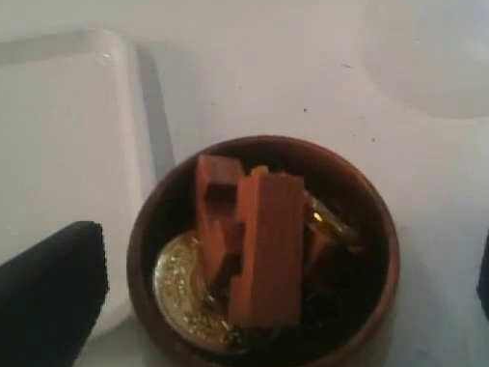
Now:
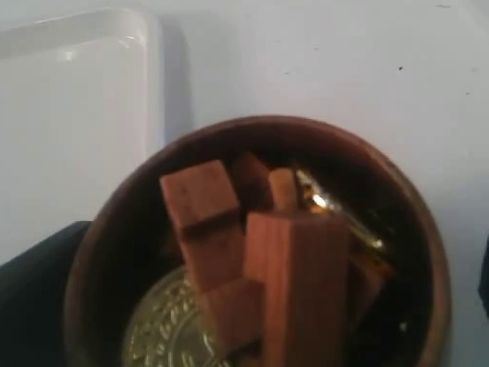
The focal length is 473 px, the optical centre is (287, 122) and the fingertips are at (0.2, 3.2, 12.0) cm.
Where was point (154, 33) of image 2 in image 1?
[132, 56]
